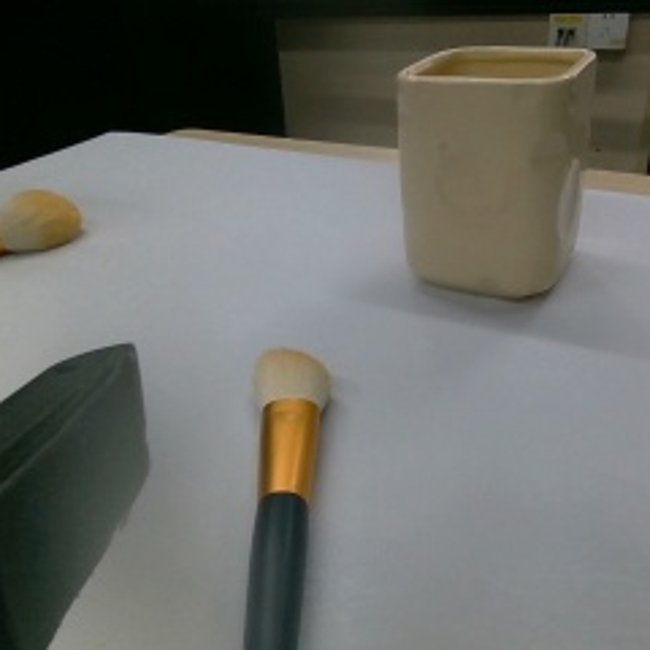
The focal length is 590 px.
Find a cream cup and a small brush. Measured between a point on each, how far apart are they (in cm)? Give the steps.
Cream cup: pixel (496, 166), depth ≈ 26.2 cm
Small brush: pixel (285, 475), depth ≈ 19.7 cm
Difference in the image plane ≈ 14.7 cm
Depth difference = 26.2 - 19.7 = 6.5 cm
Distance = √(difference in the image plane² + depth difference²) = √(14.7² + 6.5²) = 16.1 cm
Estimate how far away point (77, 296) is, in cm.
34.4
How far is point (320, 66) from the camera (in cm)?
169.4
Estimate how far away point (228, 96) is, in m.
1.310
